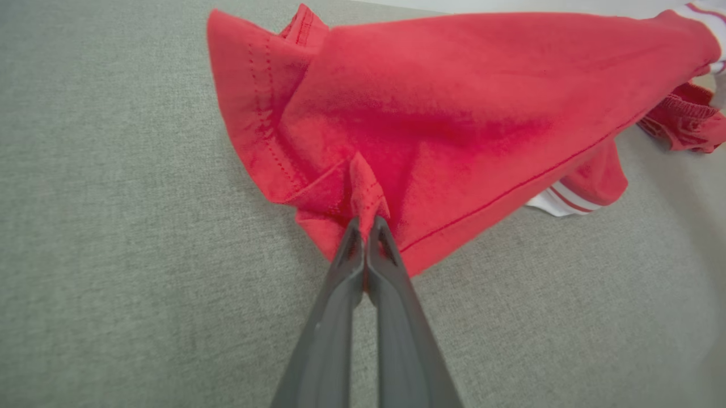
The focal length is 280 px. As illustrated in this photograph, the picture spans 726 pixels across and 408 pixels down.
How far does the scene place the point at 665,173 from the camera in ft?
0.86

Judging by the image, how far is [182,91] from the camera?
0.16 meters

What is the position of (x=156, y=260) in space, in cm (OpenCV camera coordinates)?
(-8.0, 2.6, 10.8)

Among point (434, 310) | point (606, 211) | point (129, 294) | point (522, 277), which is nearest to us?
point (129, 294)

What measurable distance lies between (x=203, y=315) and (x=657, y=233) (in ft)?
1.03

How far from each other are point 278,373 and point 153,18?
24.9 cm

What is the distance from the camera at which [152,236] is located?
0.367 feet

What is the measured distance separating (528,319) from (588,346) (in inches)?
1.70

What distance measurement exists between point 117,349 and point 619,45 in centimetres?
26.3

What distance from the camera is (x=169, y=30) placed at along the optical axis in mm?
190

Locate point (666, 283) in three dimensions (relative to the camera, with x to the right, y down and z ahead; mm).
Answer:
(223, 64, 189)

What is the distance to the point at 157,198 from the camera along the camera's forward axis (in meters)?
0.12

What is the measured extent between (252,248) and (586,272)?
0.637ft

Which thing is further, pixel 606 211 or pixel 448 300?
pixel 606 211

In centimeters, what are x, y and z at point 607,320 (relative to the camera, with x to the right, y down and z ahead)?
(14.7, 7.5, 15.8)

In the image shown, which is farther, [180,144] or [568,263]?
[568,263]

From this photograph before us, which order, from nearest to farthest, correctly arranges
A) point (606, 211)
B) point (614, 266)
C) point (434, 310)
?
point (434, 310) < point (614, 266) < point (606, 211)

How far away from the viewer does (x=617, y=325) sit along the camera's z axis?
159 mm

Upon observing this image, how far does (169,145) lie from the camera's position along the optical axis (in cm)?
13.5

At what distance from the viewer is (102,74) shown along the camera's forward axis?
0.15 m

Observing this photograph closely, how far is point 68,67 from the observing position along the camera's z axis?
15.1 cm

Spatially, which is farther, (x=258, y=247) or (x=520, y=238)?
(x=520, y=238)

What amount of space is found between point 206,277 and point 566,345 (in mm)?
180
